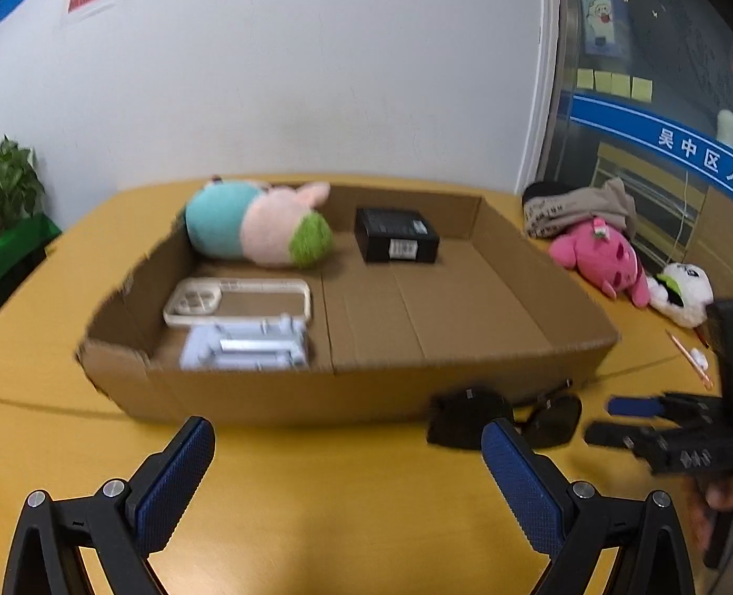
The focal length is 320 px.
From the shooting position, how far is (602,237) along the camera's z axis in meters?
0.450

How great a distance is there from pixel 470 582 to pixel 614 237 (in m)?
0.570

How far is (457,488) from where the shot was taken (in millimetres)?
192

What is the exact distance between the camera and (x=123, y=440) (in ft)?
0.585

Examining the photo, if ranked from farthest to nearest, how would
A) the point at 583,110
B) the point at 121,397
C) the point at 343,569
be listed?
the point at 583,110 → the point at 121,397 → the point at 343,569

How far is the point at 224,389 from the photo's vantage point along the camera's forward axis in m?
0.164

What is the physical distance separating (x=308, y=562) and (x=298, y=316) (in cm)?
22.3

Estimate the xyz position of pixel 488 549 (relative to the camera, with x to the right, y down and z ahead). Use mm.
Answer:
(84, 161, 152)

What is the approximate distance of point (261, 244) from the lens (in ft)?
1.144

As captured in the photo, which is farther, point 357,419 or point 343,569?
point 357,419

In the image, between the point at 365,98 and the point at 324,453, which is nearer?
the point at 324,453

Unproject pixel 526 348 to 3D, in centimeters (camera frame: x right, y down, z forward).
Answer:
(17.6, 5.3, 31.9)

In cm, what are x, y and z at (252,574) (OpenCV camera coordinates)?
(-6.4, 15.9, 12.6)

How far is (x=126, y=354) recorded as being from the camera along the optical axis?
0.144 meters

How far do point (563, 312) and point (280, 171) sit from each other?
2.646 feet

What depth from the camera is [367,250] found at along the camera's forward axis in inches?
16.24

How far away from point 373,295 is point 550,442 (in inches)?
9.47

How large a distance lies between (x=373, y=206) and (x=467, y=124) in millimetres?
635

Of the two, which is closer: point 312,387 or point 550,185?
point 312,387

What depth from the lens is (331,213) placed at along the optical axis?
476mm

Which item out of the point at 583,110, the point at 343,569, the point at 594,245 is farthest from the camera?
the point at 583,110

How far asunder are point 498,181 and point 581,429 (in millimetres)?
956

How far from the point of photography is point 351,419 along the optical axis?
0.714ft
